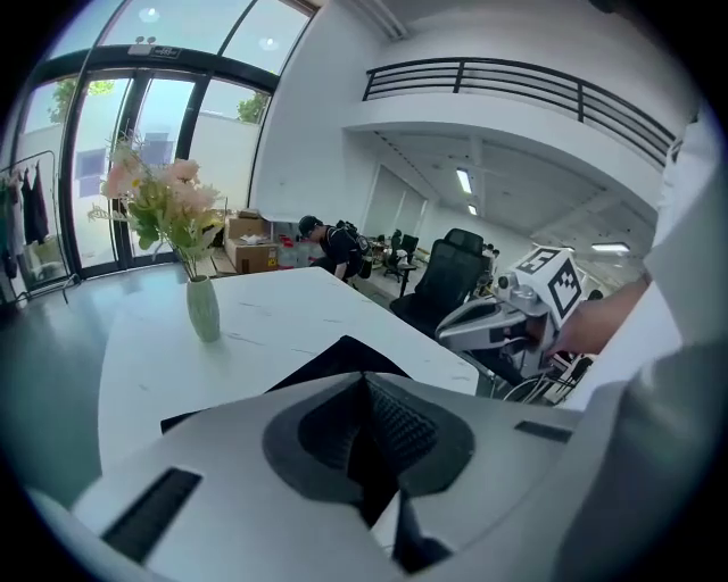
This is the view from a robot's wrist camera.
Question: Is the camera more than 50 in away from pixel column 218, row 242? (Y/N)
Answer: Y

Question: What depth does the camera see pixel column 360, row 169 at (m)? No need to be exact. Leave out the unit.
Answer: 2.96

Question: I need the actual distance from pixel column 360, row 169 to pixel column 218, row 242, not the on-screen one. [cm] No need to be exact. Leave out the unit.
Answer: 274

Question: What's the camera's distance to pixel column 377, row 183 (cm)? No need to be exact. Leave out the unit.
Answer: 351

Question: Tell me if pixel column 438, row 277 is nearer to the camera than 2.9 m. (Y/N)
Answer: Y

